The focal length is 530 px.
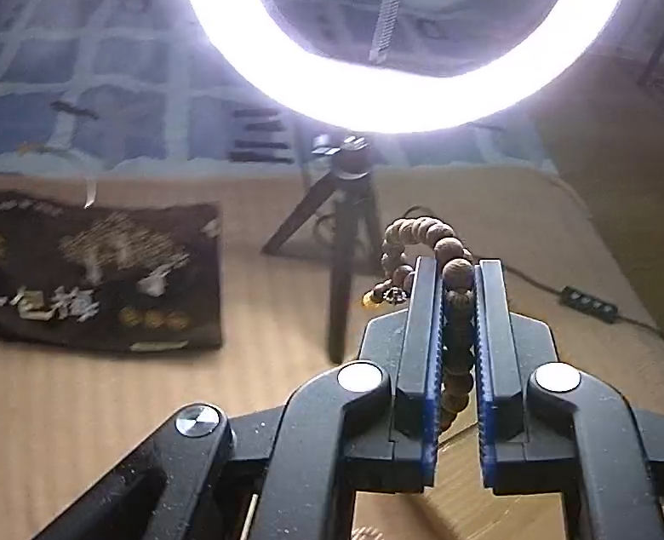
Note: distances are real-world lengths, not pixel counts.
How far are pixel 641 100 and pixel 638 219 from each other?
0.749m

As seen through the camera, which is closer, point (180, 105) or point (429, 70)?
point (429, 70)

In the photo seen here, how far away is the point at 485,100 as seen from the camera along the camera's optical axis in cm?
31.1

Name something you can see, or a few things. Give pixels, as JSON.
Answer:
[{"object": "brown wooden bead necklace", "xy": [432, 238]}]

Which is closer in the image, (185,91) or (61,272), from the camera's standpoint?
(61,272)

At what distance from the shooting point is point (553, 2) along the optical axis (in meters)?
0.249

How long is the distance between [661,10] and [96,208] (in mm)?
2278

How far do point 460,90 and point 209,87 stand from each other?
0.484m

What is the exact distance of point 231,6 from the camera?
0.258 m

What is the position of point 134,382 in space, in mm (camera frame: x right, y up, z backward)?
(-167, -101, -415)

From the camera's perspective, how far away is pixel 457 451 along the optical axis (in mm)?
416

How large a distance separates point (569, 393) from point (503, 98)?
0.912 feet

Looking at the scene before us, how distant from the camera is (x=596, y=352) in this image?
504mm

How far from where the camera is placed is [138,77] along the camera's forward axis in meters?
0.673

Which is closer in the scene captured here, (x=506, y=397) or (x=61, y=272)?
(x=506, y=397)

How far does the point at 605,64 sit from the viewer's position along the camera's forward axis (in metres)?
1.785

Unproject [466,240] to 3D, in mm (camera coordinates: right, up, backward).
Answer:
(152, 32, -583)

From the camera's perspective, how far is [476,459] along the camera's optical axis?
412 mm
